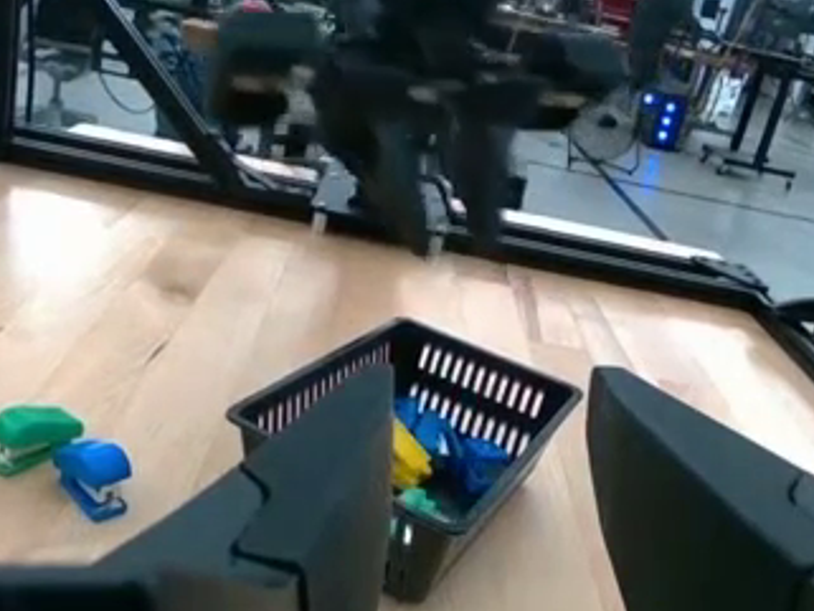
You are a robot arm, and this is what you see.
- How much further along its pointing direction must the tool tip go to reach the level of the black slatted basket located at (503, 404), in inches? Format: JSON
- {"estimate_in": 11}
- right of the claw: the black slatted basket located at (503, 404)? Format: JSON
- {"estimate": true}
